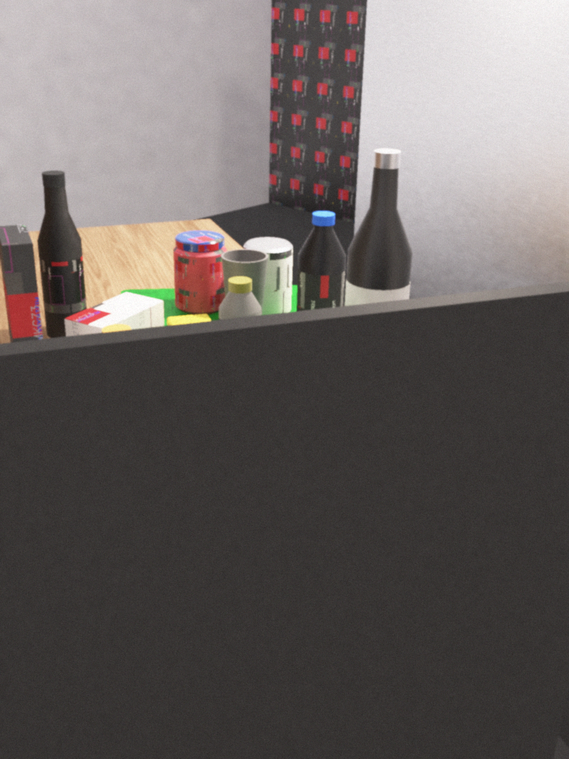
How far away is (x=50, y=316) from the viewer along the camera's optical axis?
3.994 feet

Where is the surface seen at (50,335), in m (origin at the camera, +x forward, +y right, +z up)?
(1.234, -0.337, 0.063)

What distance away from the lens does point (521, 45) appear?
1345 mm

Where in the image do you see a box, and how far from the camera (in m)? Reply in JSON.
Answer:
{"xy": [20, 284], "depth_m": 1.048}

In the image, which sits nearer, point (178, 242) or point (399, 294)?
point (399, 294)

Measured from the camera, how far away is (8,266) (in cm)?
103.5

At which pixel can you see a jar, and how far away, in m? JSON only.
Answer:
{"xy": [198, 271], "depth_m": 1.293}

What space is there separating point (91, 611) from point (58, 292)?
26.28 inches

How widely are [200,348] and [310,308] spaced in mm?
623

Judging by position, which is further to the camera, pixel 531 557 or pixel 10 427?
pixel 531 557

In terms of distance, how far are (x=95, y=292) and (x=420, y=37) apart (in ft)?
2.586

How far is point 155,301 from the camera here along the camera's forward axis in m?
1.172

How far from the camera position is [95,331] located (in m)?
1.086

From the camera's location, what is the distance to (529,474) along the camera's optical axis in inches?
28.44

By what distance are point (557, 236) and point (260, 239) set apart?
0.458 metres

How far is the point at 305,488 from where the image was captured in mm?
646

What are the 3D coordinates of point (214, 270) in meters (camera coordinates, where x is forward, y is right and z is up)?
(1.300, -0.106, 0.166)

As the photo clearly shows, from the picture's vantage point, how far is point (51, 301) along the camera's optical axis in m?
1.206

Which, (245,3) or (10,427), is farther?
(245,3)
